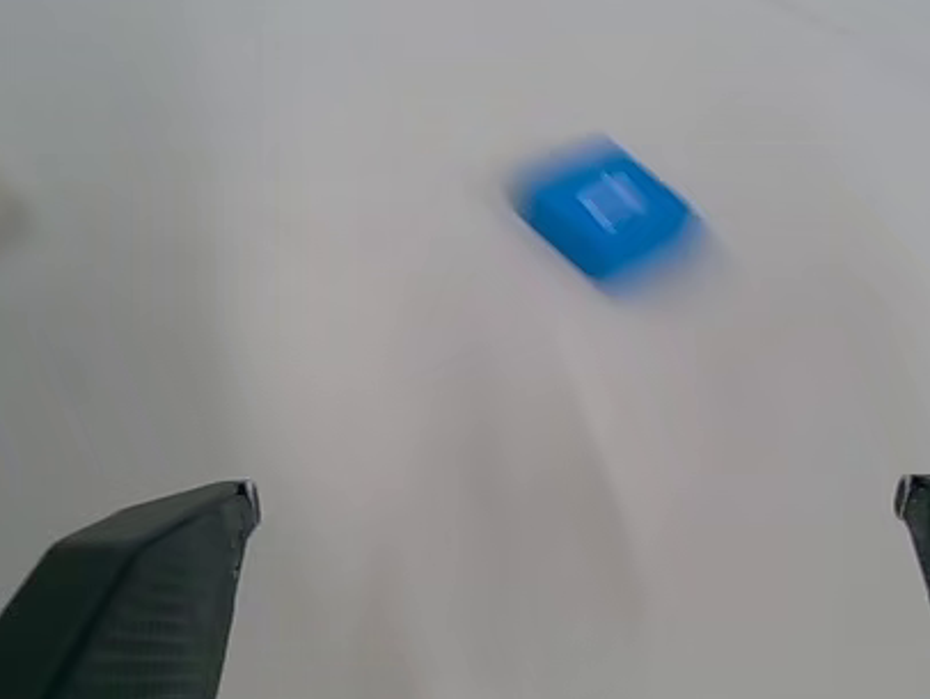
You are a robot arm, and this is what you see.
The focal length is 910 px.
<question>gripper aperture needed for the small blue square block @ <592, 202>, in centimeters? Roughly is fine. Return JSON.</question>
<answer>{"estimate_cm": 4}</answer>
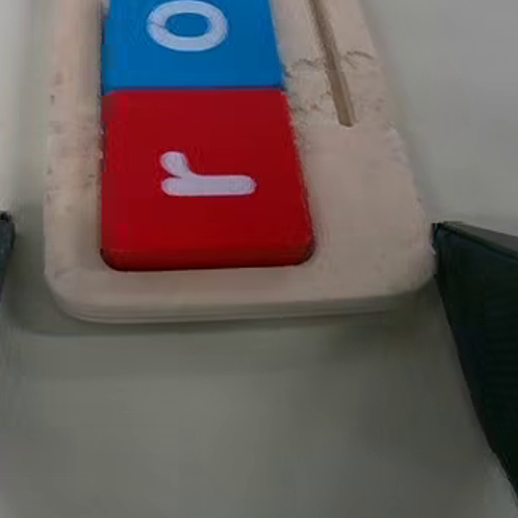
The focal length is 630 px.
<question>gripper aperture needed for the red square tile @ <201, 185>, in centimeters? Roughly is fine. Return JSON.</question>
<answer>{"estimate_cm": 3}</answer>
